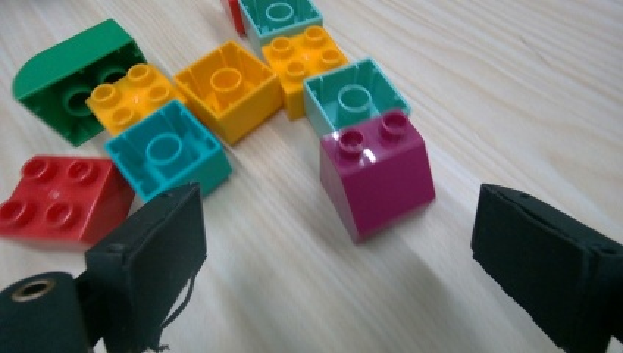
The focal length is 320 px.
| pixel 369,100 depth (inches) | 4.8 |
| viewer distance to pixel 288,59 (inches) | 5.4 |
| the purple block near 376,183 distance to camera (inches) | 4.0 |
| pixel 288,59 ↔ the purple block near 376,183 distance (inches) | 2.8 |
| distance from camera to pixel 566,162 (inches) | 5.2 |
